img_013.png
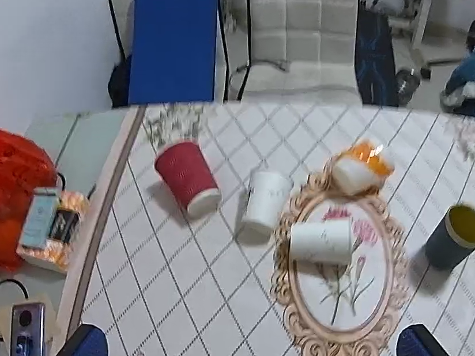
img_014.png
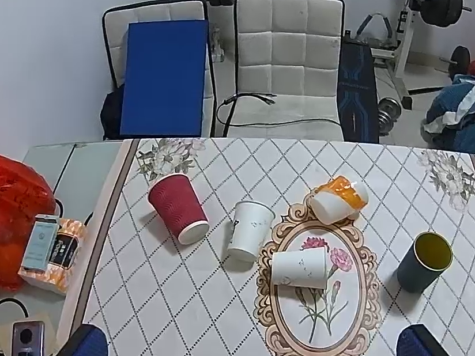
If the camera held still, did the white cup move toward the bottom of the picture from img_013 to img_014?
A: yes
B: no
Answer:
A
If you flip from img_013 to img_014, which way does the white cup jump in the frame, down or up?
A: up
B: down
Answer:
B
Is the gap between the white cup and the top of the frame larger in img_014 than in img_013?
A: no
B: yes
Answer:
B
